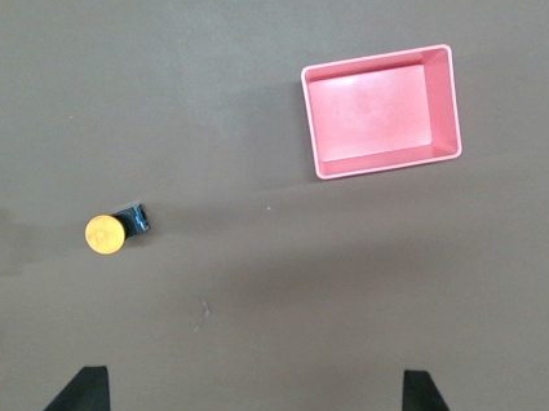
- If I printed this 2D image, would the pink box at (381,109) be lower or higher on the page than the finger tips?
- Higher.
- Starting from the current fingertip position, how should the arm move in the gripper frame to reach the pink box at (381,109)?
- Right: 11.1 cm / up: 11.5 cm / forward: 39.8 cm.
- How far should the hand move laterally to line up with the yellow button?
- Left: 16.9 cm.
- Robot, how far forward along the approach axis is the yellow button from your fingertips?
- Approx. 32.3 cm.
